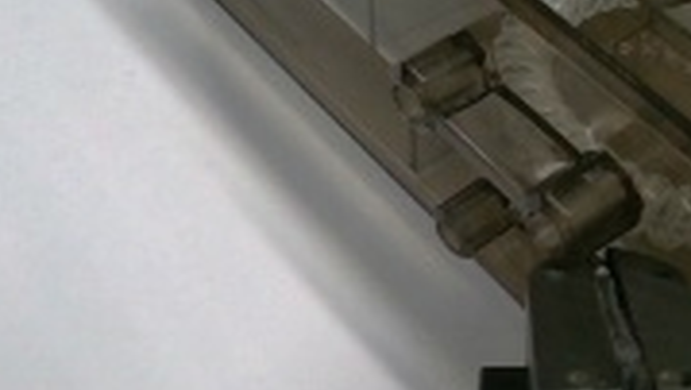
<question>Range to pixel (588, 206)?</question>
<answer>3.6 in</answer>
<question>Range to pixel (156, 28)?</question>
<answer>7.8 in</answer>
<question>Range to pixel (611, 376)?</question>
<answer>2.9 in</answer>
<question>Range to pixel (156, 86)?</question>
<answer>7.4 in</answer>
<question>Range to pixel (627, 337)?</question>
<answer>3.2 in</answer>
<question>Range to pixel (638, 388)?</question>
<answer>2.8 in</answer>
